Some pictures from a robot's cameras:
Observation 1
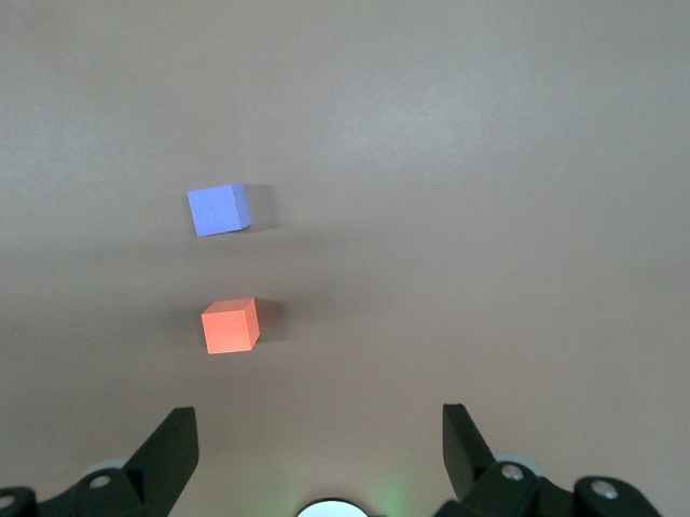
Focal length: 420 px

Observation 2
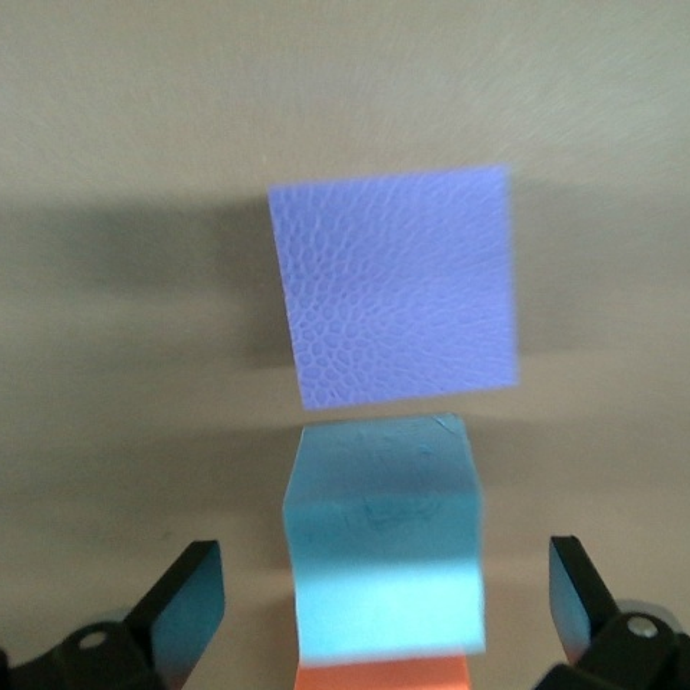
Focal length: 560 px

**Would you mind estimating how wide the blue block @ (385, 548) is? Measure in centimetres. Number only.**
5.3

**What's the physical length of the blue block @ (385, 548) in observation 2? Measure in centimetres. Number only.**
8.1

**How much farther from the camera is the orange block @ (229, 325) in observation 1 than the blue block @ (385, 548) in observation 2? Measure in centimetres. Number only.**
43.3

